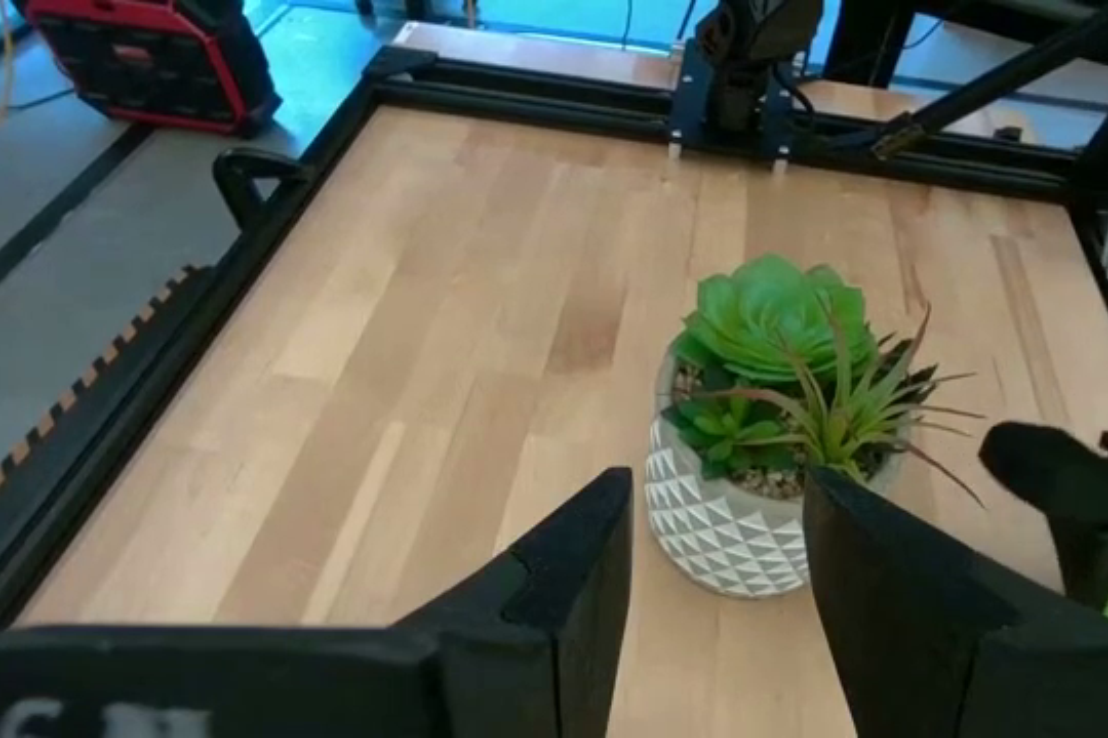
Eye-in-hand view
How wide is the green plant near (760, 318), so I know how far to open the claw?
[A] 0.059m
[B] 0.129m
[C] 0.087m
[C]
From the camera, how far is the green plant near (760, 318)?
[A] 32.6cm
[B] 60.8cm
[A]
